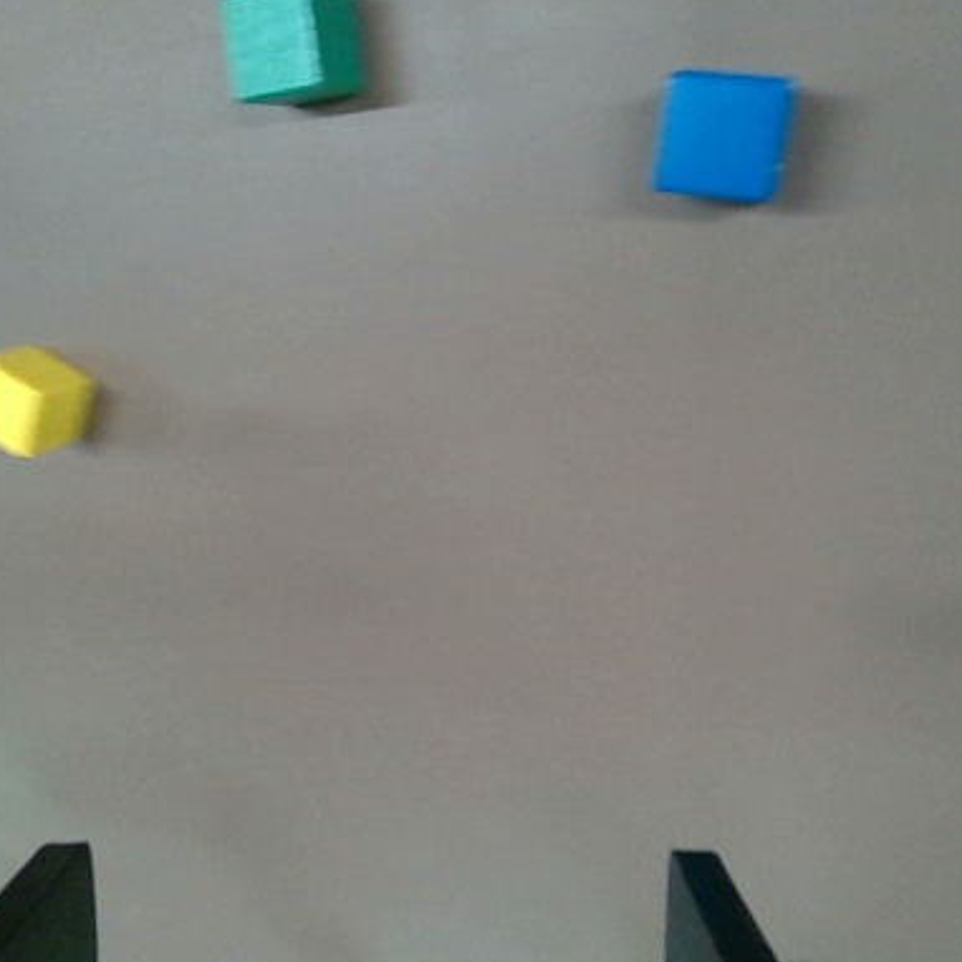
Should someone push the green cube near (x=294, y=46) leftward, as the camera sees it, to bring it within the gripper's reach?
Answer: no
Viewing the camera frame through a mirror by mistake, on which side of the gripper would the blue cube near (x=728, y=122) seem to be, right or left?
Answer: left
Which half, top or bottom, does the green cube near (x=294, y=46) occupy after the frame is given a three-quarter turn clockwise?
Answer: bottom
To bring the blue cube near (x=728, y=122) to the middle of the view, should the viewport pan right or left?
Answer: right
